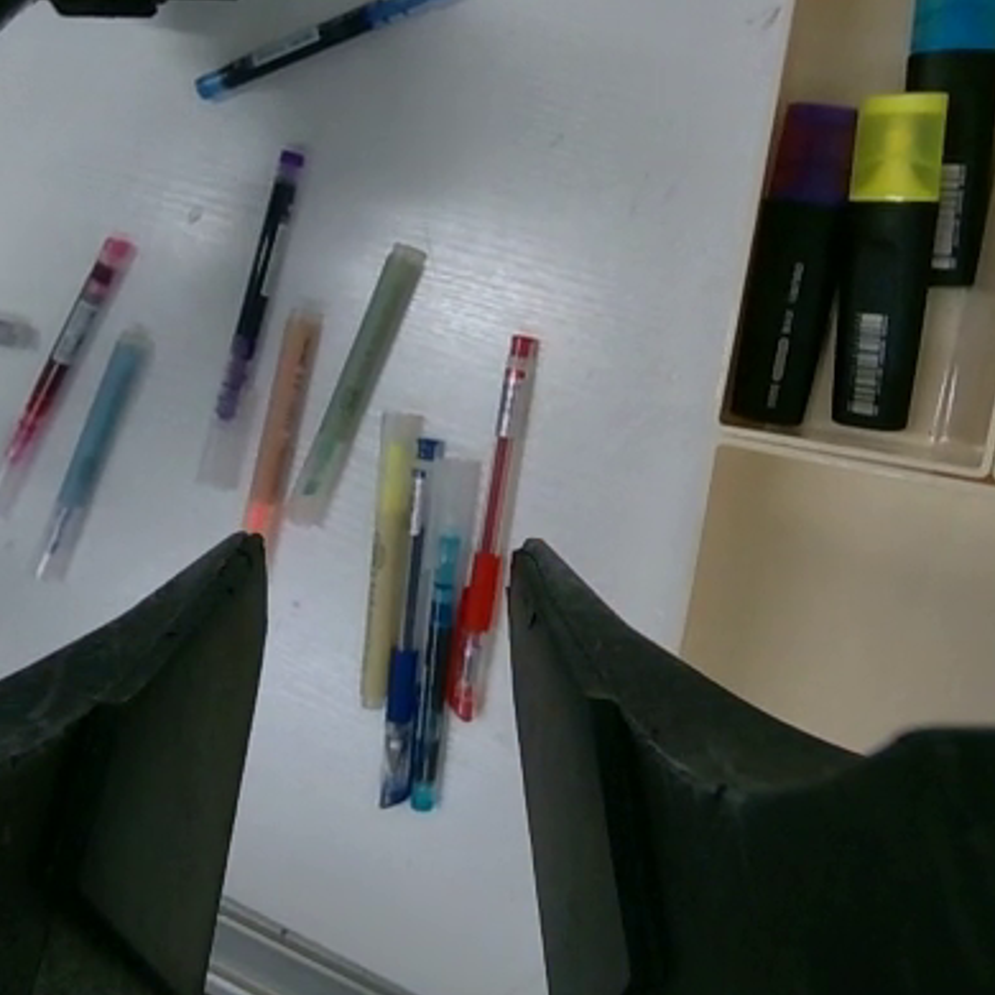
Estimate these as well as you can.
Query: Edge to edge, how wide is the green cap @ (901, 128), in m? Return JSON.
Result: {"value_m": 0.025}
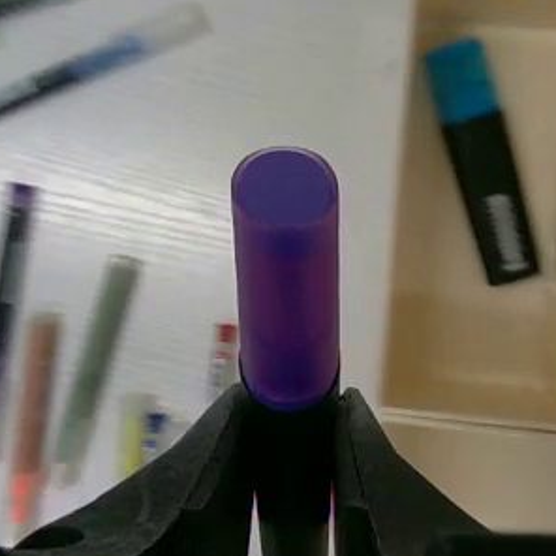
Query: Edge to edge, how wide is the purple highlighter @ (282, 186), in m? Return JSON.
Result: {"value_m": 0.015}
